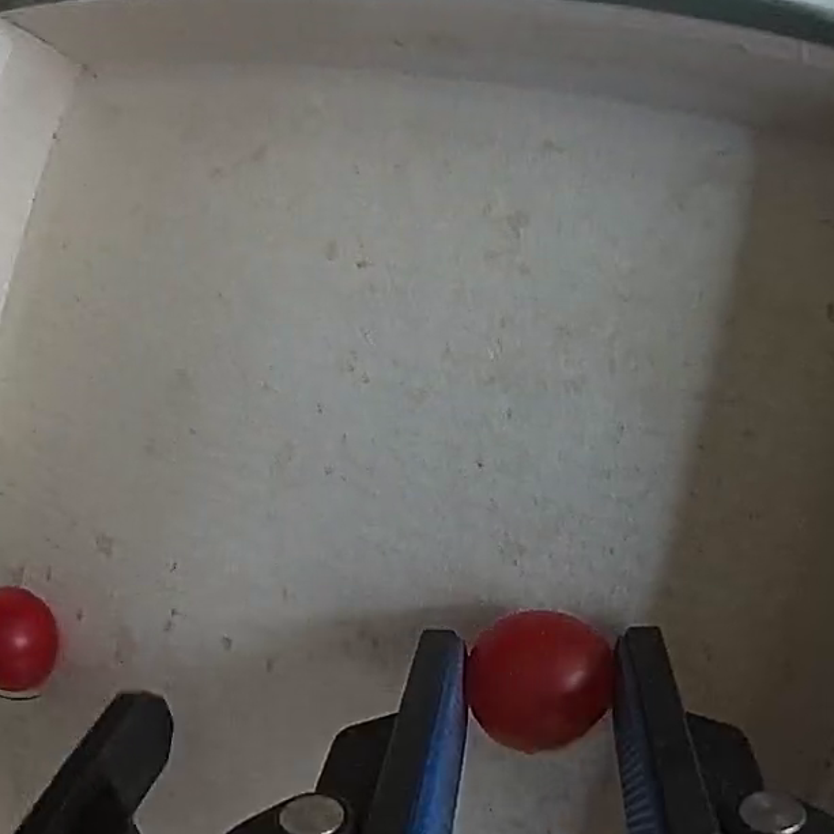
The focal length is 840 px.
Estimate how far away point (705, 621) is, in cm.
12.6
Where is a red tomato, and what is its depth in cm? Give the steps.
Position in the image: (536, 670)
Endpoints: (539, 611), (539, 750)
Apparent size = 750 - 611 = 139 px
True size ≈ 2.0 cm
Distance = focal length × true size / apparent size = 840 × 2.0 / 139 = 12.1 cm
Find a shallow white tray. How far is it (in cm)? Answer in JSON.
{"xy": [309, 325], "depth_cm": 14.8}
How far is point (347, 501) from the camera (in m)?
0.144
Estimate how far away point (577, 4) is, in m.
0.110
